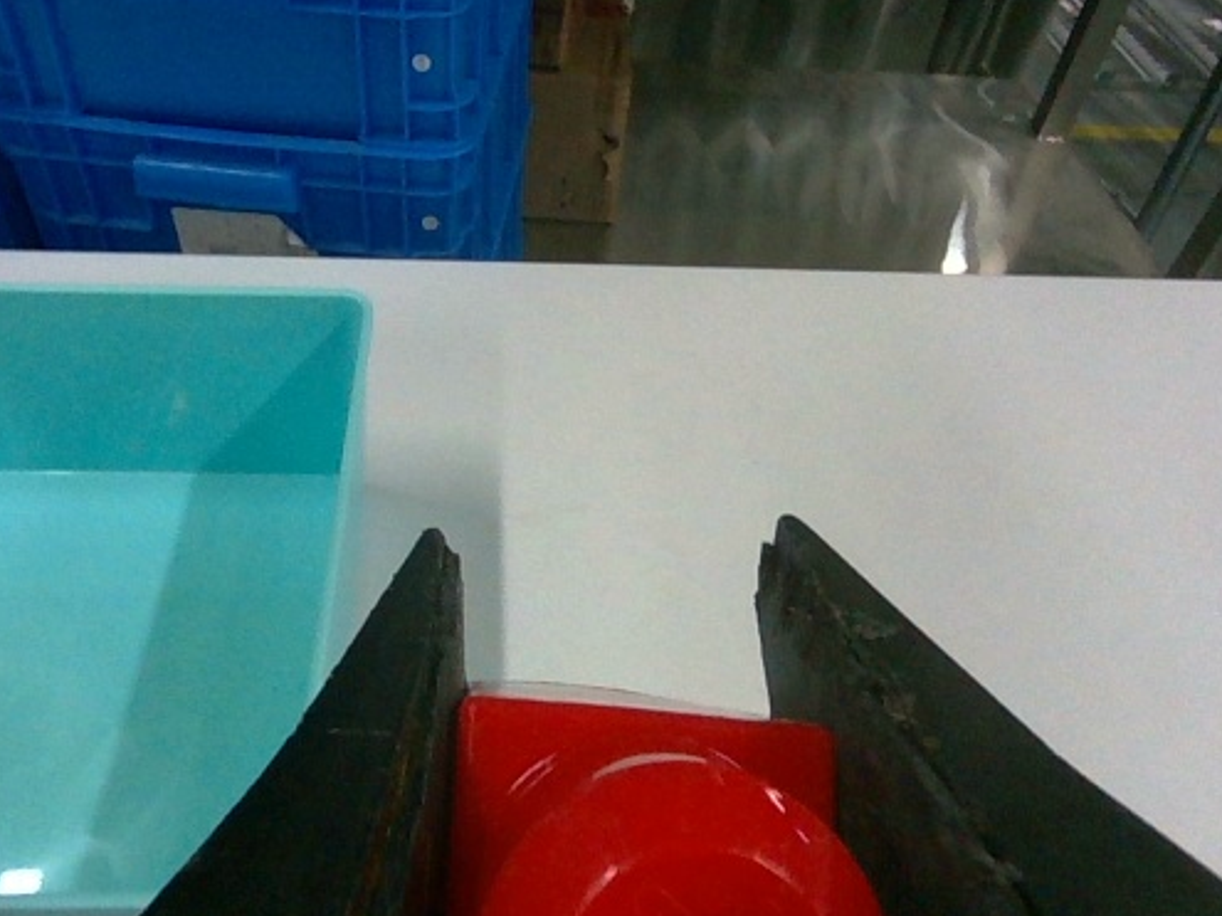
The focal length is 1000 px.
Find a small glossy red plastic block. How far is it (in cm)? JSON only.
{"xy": [635, 840], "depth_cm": 6.5}
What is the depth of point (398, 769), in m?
0.07
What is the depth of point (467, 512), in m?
0.45
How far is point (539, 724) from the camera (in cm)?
8.0
